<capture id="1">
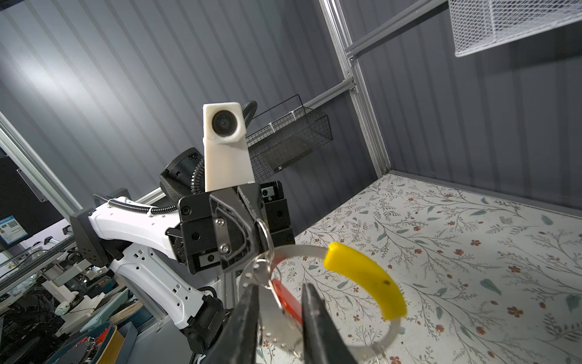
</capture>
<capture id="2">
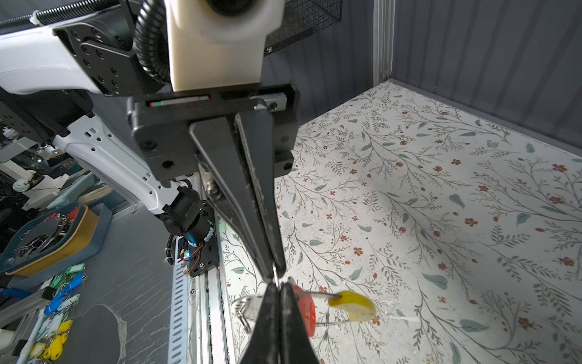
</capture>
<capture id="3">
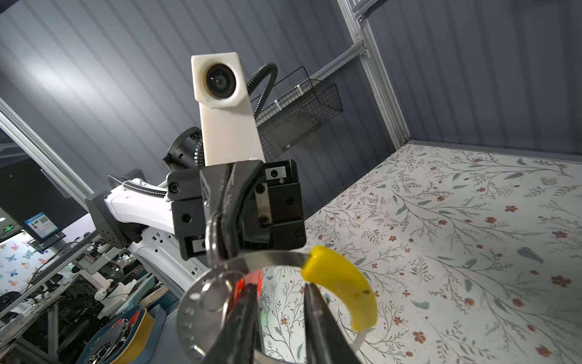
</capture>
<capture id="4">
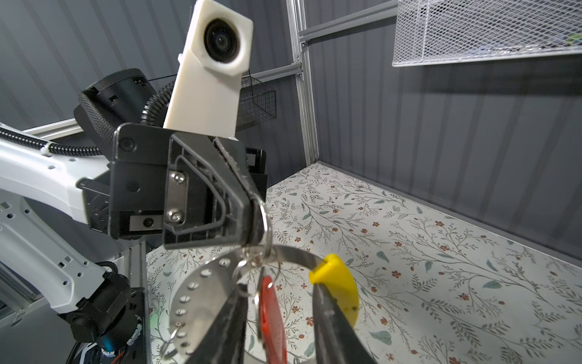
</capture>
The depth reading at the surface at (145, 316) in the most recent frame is 0.45 m.
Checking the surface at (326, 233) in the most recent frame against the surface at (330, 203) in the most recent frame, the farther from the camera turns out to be the surface at (330, 203) in the most recent frame.
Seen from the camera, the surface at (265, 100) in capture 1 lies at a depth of 0.72 m.
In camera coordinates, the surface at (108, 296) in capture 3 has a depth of 1.06 m.
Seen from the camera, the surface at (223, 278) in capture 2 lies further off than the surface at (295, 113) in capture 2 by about 0.30 m.
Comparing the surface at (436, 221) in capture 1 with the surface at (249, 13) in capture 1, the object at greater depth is the surface at (249, 13) in capture 1.
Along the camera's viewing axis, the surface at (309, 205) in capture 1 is 0.84 m out.
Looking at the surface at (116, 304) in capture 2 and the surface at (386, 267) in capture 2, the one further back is the surface at (116, 304) in capture 2.
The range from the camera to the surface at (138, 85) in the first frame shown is 0.61 m.
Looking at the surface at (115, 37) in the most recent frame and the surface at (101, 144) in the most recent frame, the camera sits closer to the surface at (101, 144) in the most recent frame.
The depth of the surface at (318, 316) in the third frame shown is 0.07 m.
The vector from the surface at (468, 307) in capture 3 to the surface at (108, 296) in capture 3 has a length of 1.46 m.
